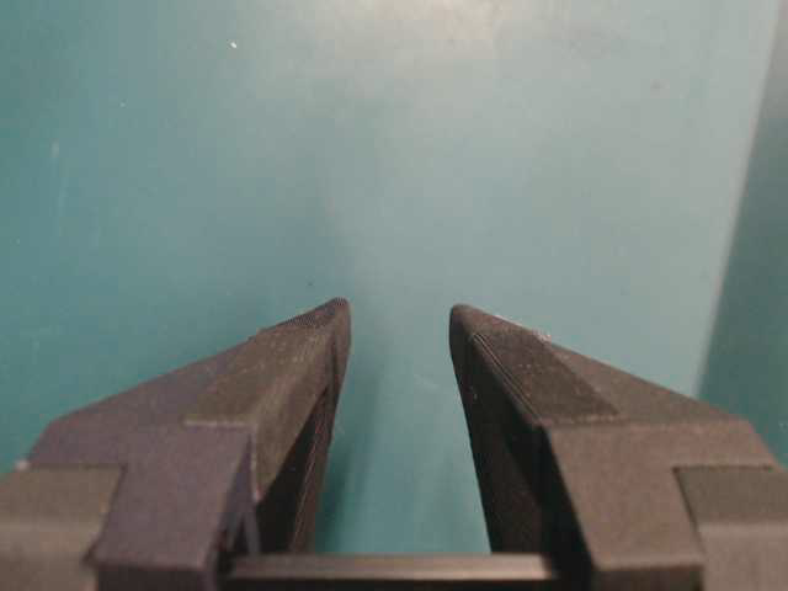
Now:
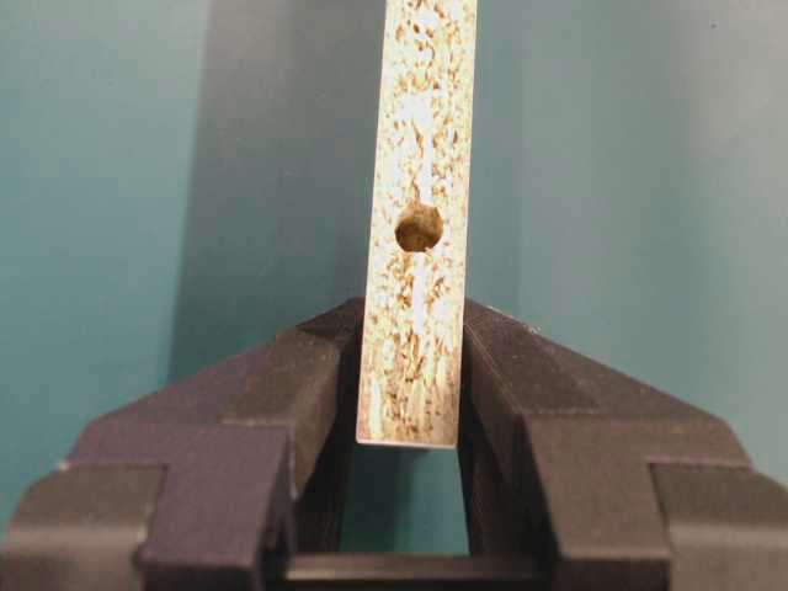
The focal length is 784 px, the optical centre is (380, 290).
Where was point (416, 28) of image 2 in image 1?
out of view
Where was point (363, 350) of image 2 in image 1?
moved
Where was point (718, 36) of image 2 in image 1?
out of view
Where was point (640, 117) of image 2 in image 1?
out of view
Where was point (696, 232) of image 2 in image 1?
out of view
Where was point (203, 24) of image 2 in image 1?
[724, 275]
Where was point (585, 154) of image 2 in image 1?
out of view
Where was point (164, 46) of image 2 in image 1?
[686, 287]
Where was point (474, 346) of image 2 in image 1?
on the gripper
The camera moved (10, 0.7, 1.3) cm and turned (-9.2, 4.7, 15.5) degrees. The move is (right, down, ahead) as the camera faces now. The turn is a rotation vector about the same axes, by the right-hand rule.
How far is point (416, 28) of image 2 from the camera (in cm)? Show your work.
Match in image 1: out of view, so can't triangulate
Depth by eye ≈ 14.6 cm
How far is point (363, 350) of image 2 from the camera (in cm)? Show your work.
Match in image 1: it moved, so can't triangulate
Depth by eye ≈ 13.6 cm
